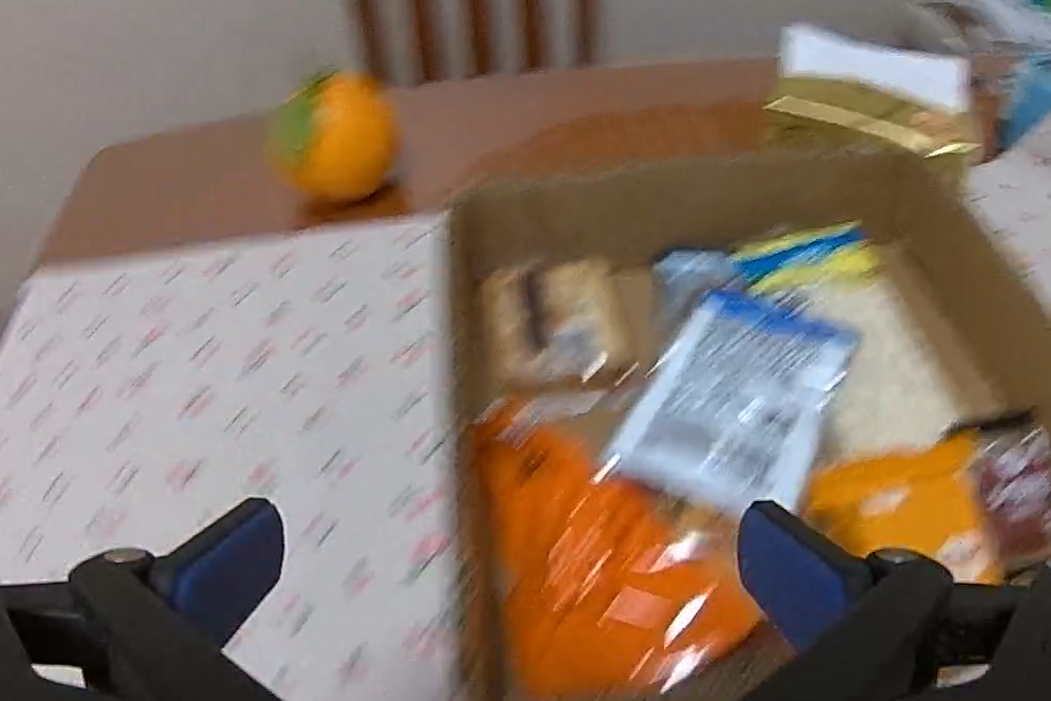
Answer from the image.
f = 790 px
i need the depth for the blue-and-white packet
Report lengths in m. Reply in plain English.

The distance from the camera to the blue-and-white packet is 0.305 metres.

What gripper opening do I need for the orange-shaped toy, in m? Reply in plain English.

The physical width of the orange-shaped toy comes out to 0.079 metres.

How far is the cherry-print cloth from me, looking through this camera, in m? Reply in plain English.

From the viewpoint of this photo, the cherry-print cloth is 0.376 metres away.

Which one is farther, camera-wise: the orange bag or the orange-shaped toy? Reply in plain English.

In this photo, of the orange bag and the orange-shaped toy, the more distant one is the orange-shaped toy.

